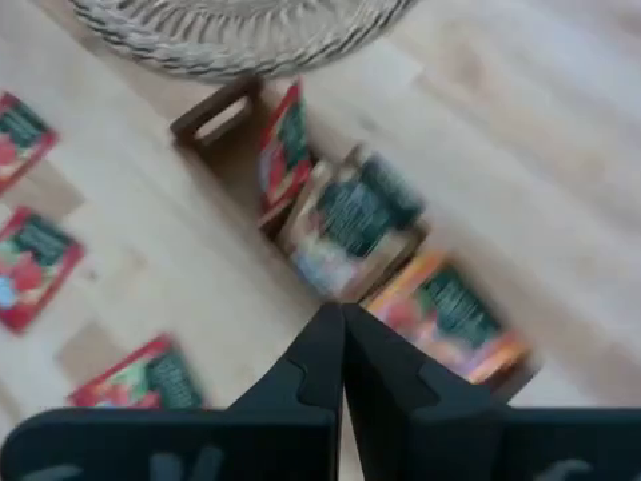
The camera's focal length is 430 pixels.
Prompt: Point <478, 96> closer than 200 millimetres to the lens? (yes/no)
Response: No.

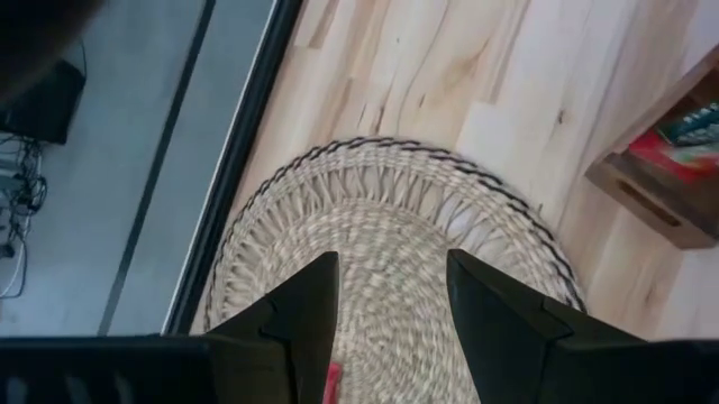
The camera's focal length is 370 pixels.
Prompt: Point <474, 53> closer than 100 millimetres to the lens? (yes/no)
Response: No.

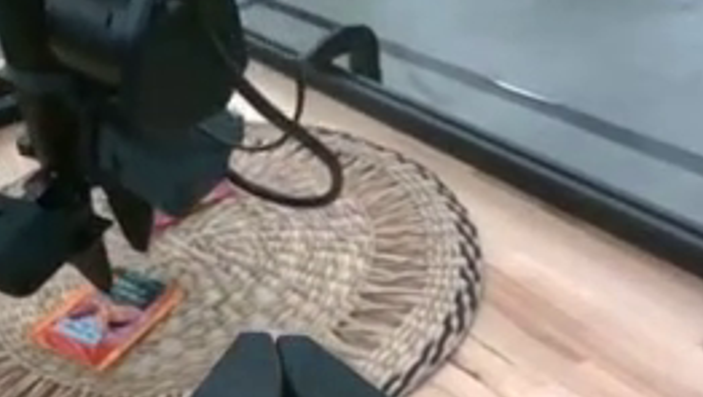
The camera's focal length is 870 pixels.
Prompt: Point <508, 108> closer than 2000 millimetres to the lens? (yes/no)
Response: No.

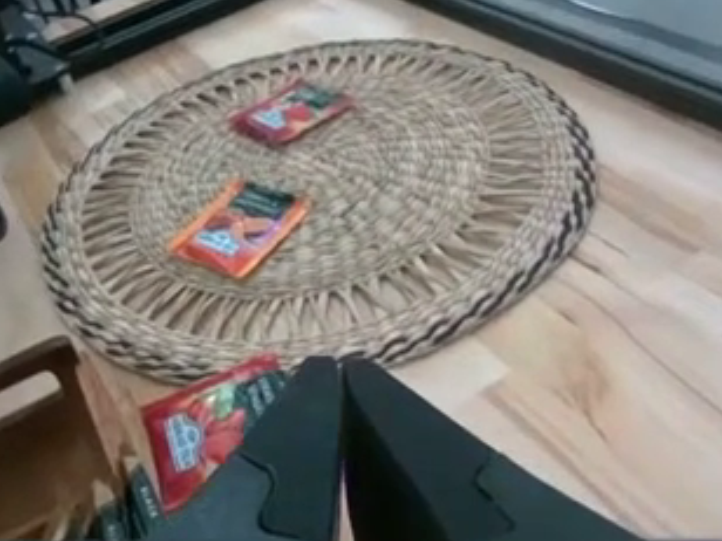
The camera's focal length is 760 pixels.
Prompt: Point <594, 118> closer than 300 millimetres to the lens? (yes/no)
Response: No.

